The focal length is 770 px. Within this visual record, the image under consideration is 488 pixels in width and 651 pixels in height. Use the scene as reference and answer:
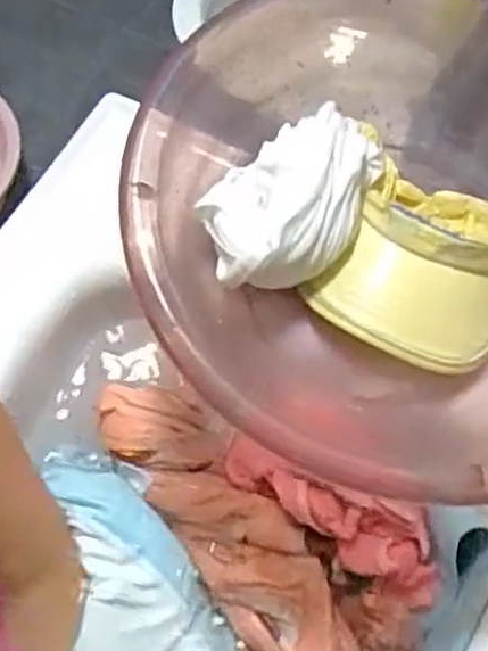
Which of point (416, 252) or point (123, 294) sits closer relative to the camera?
point (416, 252)

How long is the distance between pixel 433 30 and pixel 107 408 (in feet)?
1.167

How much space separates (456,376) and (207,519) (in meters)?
0.186

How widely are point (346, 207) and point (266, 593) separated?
24.4cm

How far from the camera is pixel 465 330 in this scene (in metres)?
0.502

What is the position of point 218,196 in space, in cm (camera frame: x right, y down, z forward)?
(-1.6, -8.5, 49.8)

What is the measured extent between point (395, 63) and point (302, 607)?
380mm

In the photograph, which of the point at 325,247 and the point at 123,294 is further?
the point at 123,294

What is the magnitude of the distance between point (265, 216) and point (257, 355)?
0.097m

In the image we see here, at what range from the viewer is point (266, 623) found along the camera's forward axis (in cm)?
50.2

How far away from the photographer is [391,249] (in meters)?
0.500

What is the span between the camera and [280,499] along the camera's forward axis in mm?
526

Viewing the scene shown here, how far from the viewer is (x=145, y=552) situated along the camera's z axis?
51.2cm

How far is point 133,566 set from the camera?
0.509 m

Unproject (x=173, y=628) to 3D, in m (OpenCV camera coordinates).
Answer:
(-0.041, 0.180, 0.505)

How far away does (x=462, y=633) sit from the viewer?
1.584 ft

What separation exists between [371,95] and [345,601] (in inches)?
14.00

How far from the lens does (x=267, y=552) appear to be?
0.514 metres

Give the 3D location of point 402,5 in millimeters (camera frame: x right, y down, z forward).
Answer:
(113, -229, 519)

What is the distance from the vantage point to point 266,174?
482mm
